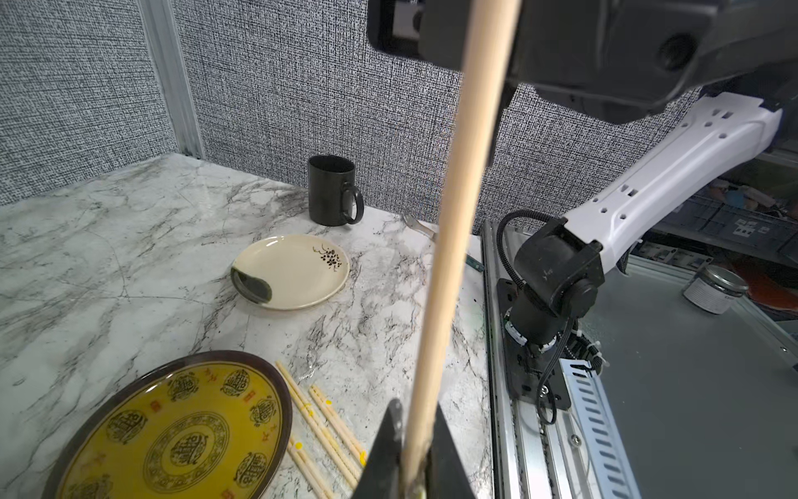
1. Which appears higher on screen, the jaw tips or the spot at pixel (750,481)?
the jaw tips
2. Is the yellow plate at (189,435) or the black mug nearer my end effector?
the yellow plate
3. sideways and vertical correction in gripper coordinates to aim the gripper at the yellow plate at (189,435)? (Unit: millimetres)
176 mm left and 134 mm down
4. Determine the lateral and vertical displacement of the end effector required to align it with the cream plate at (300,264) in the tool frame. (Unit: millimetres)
153 mm left and 104 mm down
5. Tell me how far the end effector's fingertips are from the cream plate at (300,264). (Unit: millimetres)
341 mm
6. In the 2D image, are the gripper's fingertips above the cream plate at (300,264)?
no
